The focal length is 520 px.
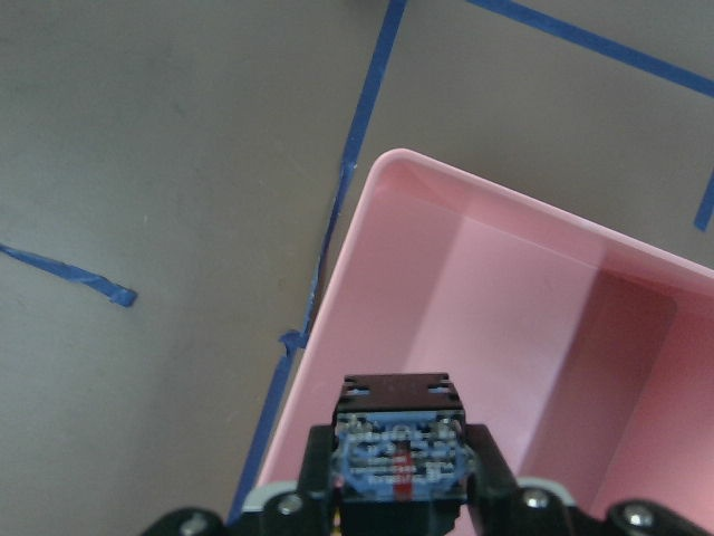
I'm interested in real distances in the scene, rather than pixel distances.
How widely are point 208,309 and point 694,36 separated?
1.161 ft

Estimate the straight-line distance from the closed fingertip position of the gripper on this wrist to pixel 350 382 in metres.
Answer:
0.027

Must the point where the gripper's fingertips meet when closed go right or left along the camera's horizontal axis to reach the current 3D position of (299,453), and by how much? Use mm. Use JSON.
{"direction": "left", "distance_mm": 49}

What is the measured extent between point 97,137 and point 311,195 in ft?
0.442

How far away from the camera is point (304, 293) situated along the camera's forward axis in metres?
0.330

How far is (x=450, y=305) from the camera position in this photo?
0.334 metres

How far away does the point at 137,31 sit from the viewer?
0.310 meters

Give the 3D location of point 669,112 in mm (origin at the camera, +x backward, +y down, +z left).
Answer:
(-330, -101, -199)

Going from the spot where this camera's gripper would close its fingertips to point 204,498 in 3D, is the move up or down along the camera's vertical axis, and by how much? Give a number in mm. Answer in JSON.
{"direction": "down", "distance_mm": 94}

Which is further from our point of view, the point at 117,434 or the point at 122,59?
the point at 117,434

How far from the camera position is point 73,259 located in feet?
1.057

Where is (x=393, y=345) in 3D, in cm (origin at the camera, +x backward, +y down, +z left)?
(-33.4, 4.9, -2.2)

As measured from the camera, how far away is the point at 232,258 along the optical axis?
327 millimetres

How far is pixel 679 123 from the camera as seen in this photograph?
33.1 centimetres

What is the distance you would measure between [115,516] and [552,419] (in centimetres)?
29.8

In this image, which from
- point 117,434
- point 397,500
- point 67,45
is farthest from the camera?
point 117,434

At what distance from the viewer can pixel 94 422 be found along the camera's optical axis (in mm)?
334

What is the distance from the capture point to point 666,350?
1.129 feet

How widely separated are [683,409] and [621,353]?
1.86 inches

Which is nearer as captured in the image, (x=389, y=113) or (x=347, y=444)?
(x=347, y=444)

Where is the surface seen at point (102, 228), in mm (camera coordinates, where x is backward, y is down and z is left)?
(-321, -26, 159)

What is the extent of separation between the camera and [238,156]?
321 mm

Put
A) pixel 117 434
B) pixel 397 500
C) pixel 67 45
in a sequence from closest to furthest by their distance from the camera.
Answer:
pixel 397 500 → pixel 67 45 → pixel 117 434

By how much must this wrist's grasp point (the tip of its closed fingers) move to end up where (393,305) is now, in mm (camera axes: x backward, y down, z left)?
(-171, -35, -10)

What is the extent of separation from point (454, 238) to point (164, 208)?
0.182 m

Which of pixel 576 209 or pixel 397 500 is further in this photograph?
pixel 576 209

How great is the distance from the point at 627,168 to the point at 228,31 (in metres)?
0.264
